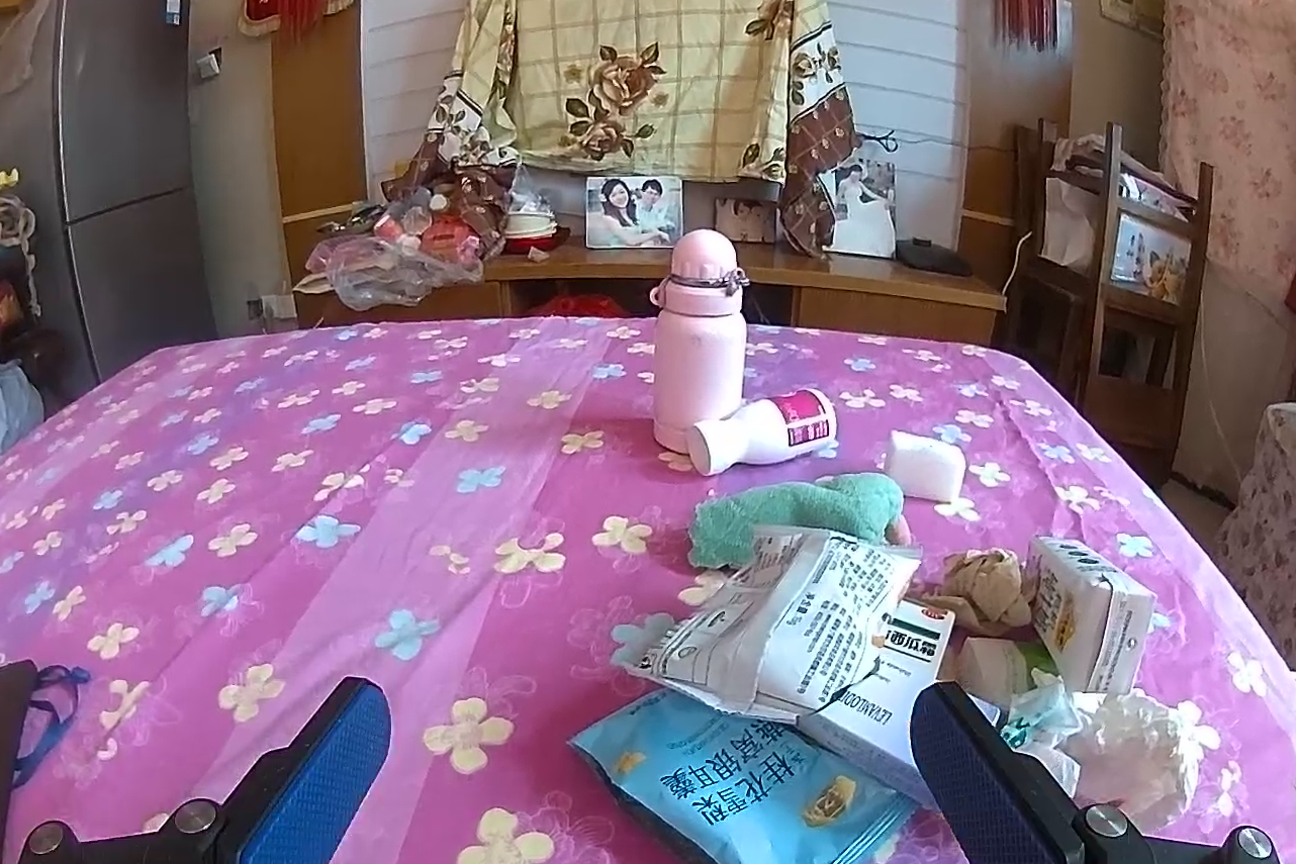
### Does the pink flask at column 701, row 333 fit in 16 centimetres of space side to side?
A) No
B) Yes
B

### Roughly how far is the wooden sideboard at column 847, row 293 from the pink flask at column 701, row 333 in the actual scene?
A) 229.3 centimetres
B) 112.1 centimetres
B

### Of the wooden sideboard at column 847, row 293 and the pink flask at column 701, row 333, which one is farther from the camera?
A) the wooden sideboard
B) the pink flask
A

